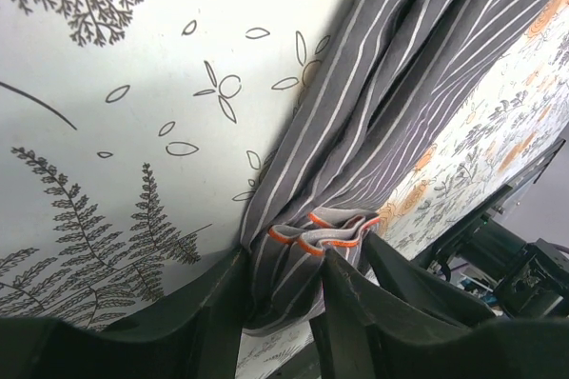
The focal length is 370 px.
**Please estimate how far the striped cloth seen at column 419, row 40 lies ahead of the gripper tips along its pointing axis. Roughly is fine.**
4 cm forward.

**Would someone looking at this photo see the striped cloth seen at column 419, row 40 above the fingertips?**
Yes.

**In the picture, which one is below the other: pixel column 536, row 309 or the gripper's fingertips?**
Pixel column 536, row 309 appears below the gripper's fingertips in the picture.

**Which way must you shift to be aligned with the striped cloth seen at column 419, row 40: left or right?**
Right, I think.

